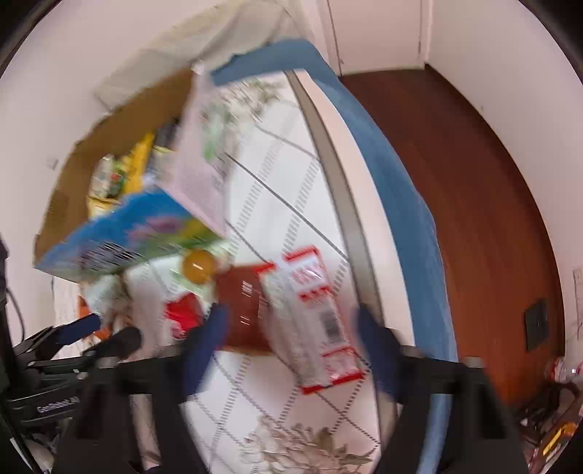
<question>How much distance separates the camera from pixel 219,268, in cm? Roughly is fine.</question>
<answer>22 cm</answer>
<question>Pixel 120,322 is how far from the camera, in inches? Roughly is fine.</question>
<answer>10 in</answer>
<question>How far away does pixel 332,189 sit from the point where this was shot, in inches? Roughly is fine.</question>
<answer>8 in</answer>
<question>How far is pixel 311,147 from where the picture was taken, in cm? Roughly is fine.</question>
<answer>22 cm</answer>
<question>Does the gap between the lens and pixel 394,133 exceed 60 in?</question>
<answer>No</answer>
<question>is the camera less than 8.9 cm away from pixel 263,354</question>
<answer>No</answer>
